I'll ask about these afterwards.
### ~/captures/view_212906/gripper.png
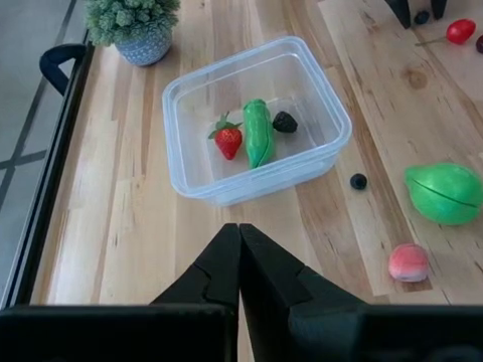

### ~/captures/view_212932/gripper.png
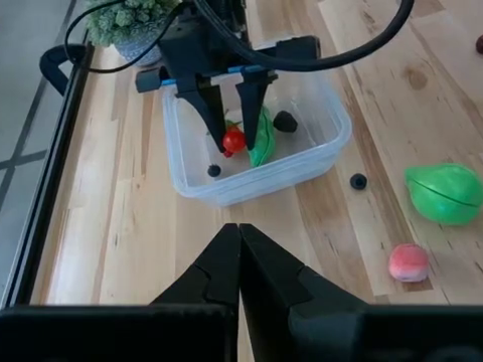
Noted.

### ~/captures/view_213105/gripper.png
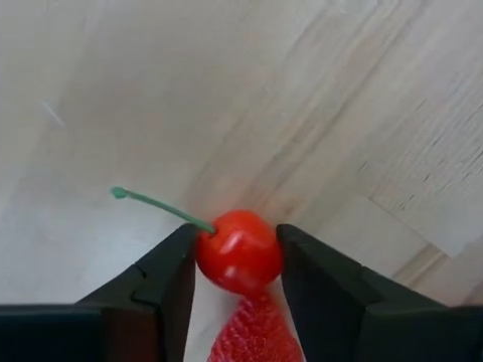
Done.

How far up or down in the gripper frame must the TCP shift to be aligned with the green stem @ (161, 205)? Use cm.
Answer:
up 1.5 cm
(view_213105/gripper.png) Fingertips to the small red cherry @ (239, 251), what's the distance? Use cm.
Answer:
1.6 cm
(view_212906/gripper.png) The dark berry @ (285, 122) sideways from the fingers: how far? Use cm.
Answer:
right 6.8 cm
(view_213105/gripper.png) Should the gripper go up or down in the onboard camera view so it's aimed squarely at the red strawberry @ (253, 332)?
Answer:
down
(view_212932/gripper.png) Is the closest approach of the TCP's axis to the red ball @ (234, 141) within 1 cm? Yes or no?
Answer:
no
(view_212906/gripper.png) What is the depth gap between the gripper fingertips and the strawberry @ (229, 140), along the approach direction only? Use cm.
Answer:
26.3 cm
